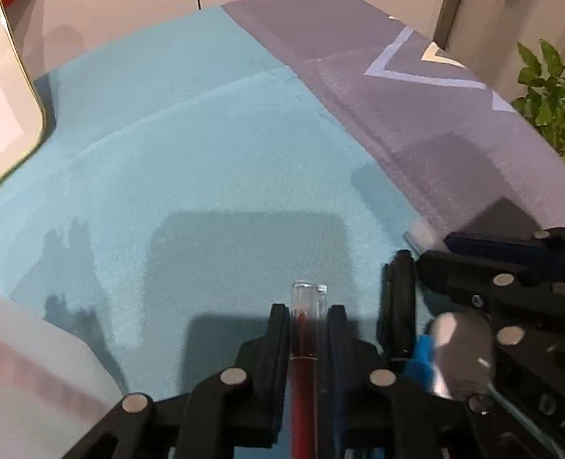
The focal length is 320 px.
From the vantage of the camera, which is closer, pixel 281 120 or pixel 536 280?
pixel 536 280

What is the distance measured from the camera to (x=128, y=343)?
0.123 meters

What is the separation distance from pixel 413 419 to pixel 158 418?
60 mm

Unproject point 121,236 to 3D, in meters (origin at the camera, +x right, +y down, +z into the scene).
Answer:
(-0.082, 0.003, 0.150)

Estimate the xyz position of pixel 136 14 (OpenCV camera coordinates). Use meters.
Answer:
(-0.244, -0.343, 0.395)

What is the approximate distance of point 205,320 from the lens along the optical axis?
0.129m

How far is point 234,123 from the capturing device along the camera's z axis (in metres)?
0.188

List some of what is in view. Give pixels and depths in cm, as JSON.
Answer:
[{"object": "blue-and-grey cloth", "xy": [204, 153], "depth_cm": 17.6}, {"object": "red pen", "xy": [304, 417], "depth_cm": 9.8}]

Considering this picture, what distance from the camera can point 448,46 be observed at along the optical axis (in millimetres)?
672

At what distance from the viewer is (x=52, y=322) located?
0.417 feet

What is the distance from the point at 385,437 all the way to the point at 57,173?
8.91 inches

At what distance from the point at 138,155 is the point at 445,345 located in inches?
7.42

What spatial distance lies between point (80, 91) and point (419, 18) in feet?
2.301

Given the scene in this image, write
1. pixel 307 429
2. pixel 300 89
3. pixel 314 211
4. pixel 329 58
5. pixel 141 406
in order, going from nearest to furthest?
pixel 141 406
pixel 307 429
pixel 314 211
pixel 300 89
pixel 329 58

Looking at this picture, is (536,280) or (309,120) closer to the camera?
(536,280)

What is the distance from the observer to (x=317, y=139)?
179 millimetres

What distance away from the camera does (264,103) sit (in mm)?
197

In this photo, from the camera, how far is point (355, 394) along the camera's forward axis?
0.240 feet
